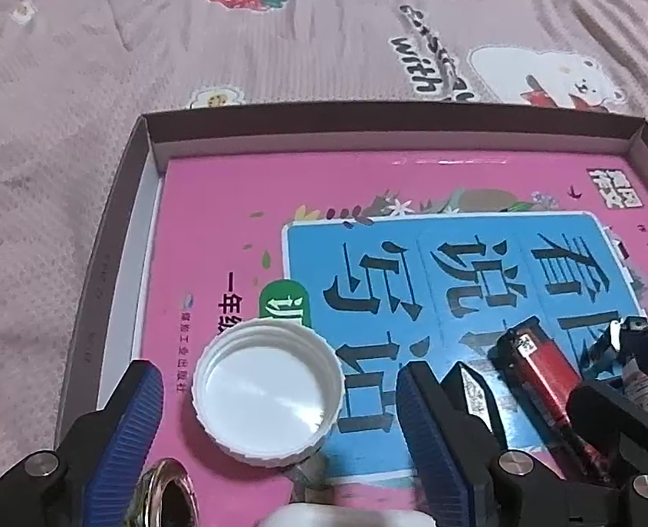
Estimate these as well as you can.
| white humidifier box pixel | not in the image |
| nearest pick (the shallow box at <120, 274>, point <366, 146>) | the shallow box at <120, 274> |
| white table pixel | no white table in view |
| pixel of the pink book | <369, 197> |
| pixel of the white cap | <267, 394> |
